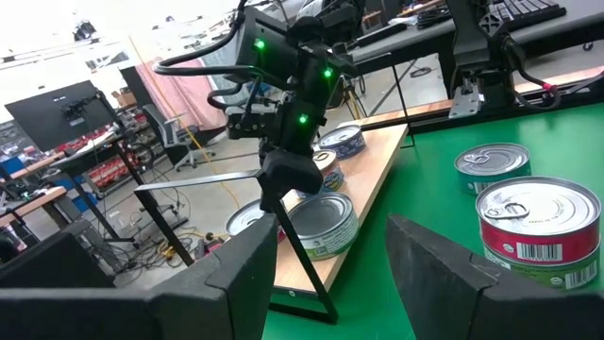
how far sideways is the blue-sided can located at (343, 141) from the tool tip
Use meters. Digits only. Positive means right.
0.055
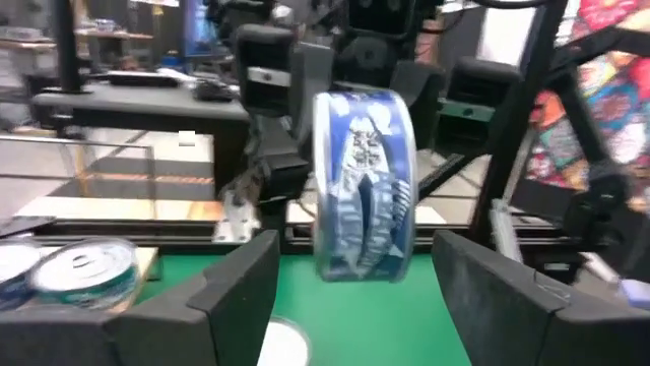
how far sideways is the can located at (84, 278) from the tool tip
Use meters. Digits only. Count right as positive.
-0.239
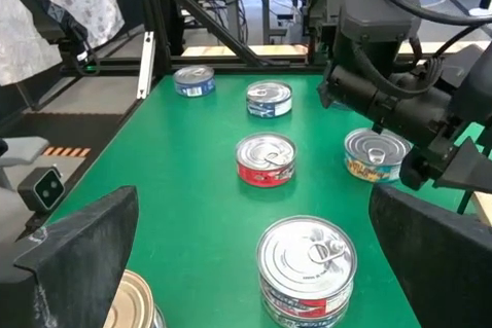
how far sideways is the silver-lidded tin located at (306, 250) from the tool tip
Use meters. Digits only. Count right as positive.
0.060
